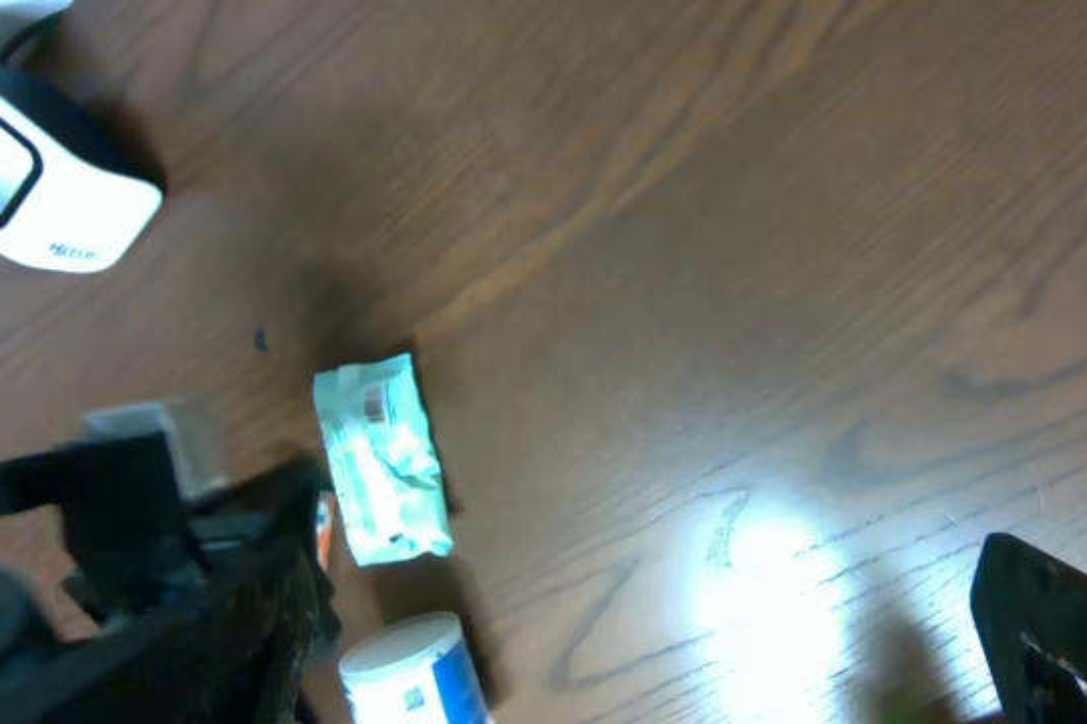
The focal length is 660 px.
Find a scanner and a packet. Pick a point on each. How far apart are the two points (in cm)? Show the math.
Scanner: pixel (55, 194), depth ≈ 39.7 cm
Packet: pixel (381, 463), depth ≈ 41.1 cm
Gap across the image ≈ 25.7 cm
Depth gap = 41.1 − 39.7 = 1.4 cm
Straight-line distance = √(gap across the image² + depth gap²) = √(25.7² + 1.4²) = 25.7 cm
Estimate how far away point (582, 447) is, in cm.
40.6
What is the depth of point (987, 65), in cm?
33.1
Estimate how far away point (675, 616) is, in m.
0.408
